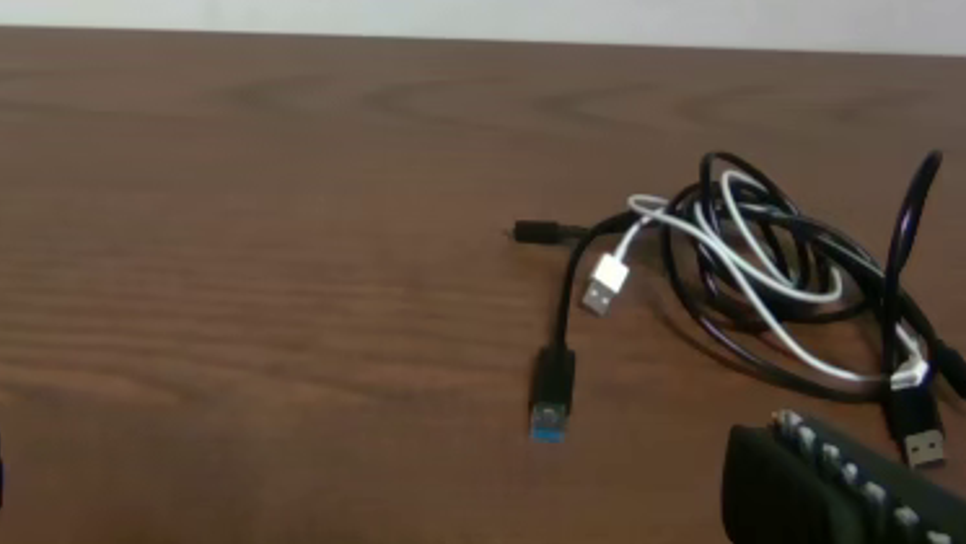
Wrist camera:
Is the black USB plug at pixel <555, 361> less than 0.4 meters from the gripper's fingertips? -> Yes
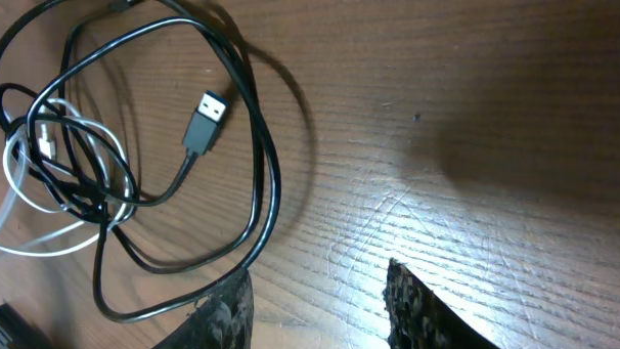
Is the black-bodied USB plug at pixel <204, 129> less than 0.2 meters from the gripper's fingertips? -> Yes
